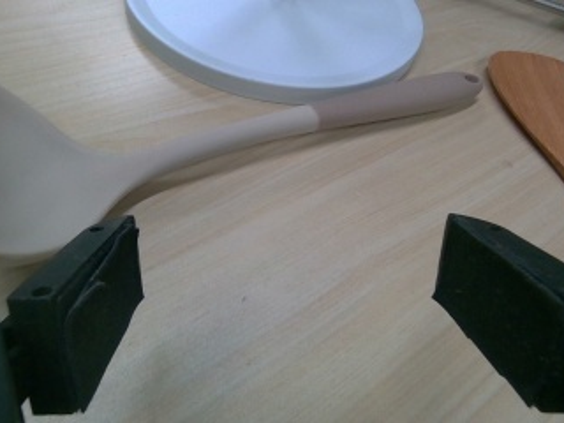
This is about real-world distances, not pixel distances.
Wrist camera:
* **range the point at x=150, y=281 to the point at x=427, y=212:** 0.136m.
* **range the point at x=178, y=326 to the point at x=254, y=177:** 0.080m.
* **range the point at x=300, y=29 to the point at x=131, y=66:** 0.110m.
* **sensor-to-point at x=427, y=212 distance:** 0.196m.
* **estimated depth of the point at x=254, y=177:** 0.187m.
